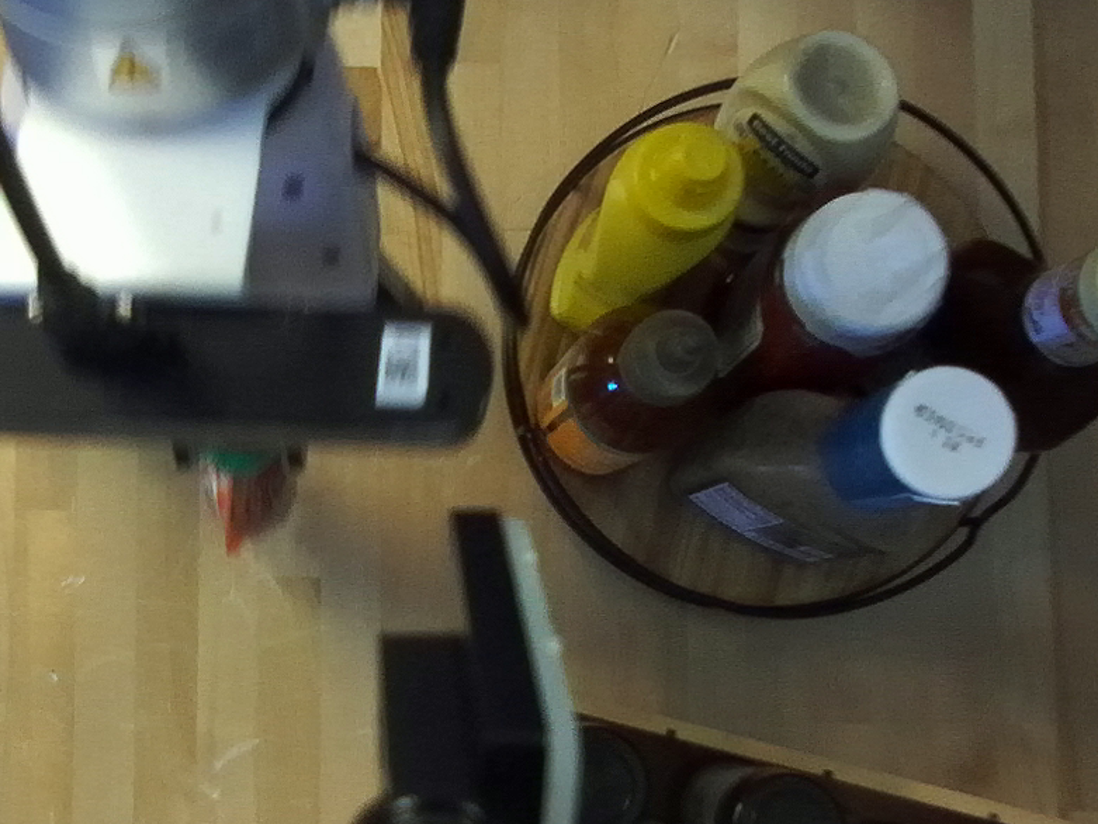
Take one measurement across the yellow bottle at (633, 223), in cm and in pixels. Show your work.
True size ≈ 4.2 cm
Endpoints: (599, 202), (696, 262)
Size in the image = √((696 − 599)² + (262 − 202)²) = 114 px
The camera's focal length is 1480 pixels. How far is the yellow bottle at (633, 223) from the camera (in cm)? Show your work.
Distance = focal length × true size ÷ size in the image = 1480 × 4.2 ÷ 114 = 54.5 cm
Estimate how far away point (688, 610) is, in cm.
68.1
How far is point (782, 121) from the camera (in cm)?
54.3
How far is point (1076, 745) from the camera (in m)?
0.676
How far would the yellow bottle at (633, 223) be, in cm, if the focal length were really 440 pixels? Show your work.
Distance = focal length × true size ÷ size in the image = 440 × 4.2 ÷ 114 = 16.2 cm
